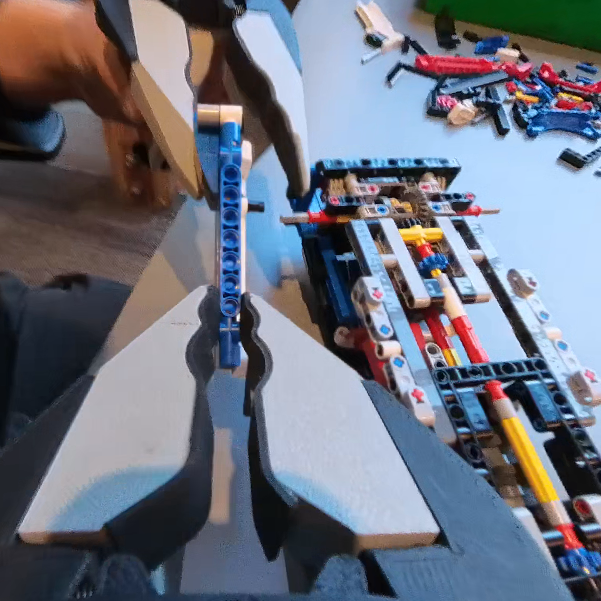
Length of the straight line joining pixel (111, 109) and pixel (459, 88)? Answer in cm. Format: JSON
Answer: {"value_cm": 36.5}
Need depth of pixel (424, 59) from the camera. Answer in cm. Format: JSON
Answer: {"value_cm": 53.5}
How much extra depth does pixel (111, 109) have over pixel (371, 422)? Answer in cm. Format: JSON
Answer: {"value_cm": 20.6}
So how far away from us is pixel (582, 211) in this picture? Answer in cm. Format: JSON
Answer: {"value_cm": 39.9}
